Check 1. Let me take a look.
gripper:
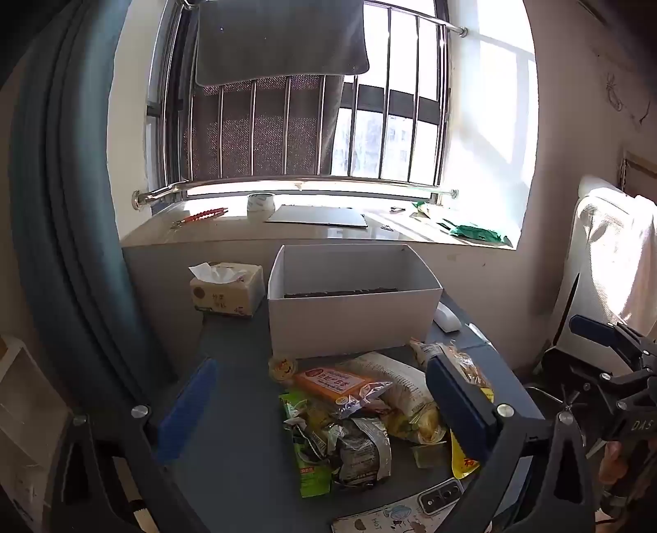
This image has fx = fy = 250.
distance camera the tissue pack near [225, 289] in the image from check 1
0.454 m.

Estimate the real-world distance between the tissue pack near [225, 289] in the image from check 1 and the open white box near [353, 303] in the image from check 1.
0.245 m.

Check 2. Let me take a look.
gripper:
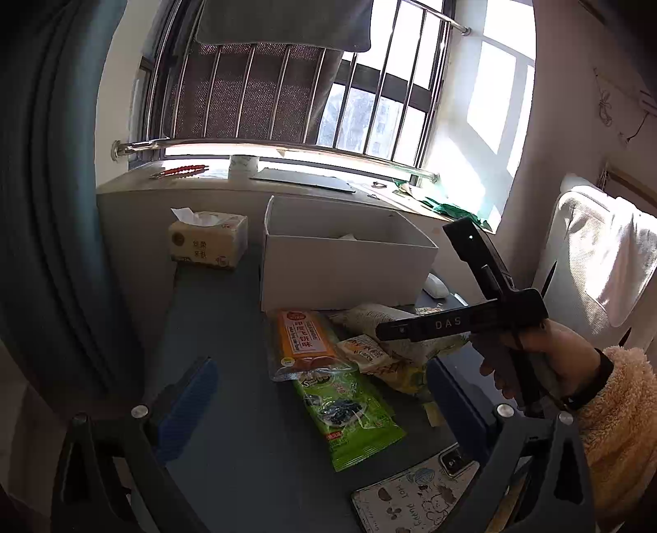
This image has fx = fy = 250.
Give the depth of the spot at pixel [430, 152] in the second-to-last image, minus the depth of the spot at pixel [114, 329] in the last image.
0.488 m.

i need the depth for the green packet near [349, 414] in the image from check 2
0.212 m.

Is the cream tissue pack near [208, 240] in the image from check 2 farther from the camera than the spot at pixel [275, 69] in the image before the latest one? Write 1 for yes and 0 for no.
0

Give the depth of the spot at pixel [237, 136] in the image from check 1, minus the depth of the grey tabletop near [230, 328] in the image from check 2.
0.485 m.

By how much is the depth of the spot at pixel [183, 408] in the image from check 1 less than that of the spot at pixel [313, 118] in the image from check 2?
0.744 m.

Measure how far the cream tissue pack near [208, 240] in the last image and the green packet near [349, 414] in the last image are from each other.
0.351 m.

